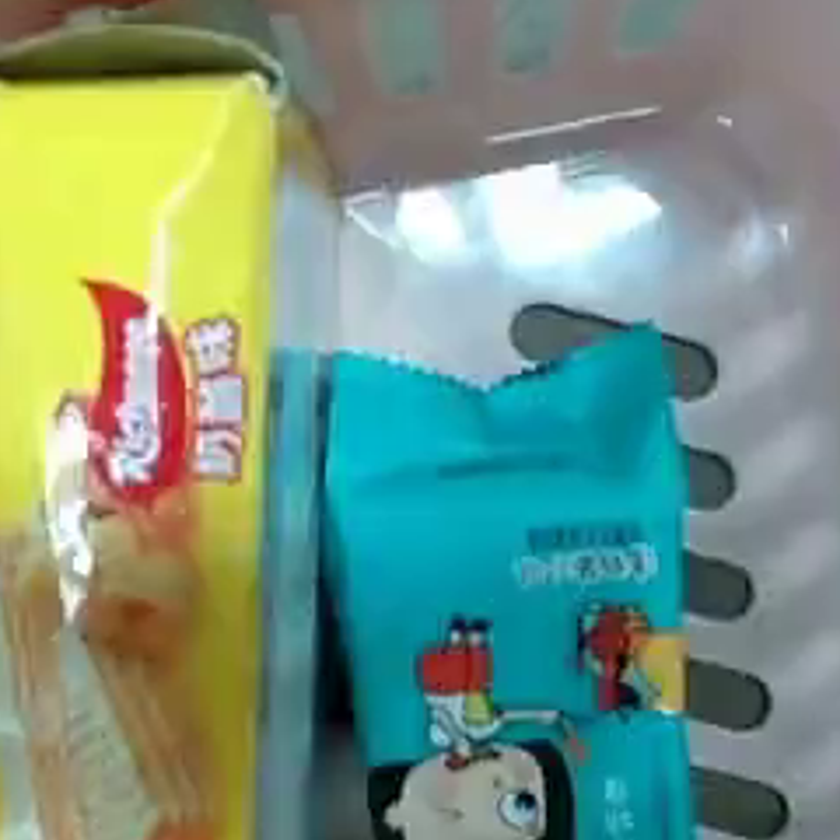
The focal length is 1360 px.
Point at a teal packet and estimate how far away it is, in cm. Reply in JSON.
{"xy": [502, 519], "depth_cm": 19.2}
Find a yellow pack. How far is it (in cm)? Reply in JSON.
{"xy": [141, 218], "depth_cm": 13.1}
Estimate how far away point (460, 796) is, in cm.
18.9
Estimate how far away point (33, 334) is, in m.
0.131
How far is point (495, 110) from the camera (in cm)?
20.9
